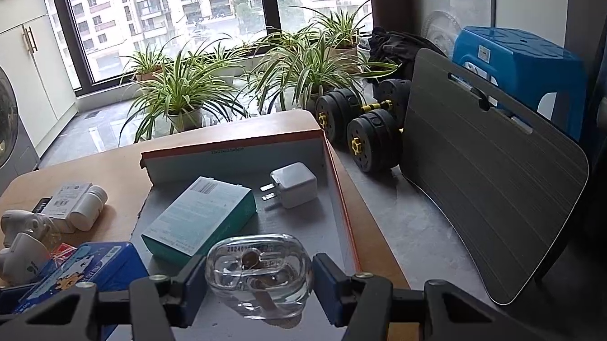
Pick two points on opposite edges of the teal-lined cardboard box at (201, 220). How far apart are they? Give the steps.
True span ≈ 10.3 cm
Edges: (163, 258), (238, 185)
Apparent span = √((238 − 163)² + (258 − 185)²) = 105 px
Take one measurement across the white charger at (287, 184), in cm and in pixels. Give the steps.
True span ≈ 4.4 cm
Edges: (281, 167), (295, 206)
Apparent span = √((295 − 281)² + (206 − 167)²) = 41 px
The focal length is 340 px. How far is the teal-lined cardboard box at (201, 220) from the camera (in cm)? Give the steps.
Distance from the camera = focal length × true span ÷ apparent span = 340 × 10.3 ÷ 105 = 33.4 cm
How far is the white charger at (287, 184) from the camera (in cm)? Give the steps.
Distance from the camera = focal length × true span ÷ apparent span = 340 × 4.4 ÷ 41 = 36.5 cm
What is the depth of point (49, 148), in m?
1.534
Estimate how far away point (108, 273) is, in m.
0.169
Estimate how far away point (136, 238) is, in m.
0.347
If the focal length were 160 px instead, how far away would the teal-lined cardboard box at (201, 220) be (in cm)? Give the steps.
Distance from the camera = focal length × true span ÷ apparent span = 160 × 10.3 ÷ 105 = 15.7 cm
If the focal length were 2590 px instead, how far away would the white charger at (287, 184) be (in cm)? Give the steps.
Distance from the camera = focal length × true span ÷ apparent span = 2590 × 4.4 ÷ 41 = 278.0 cm
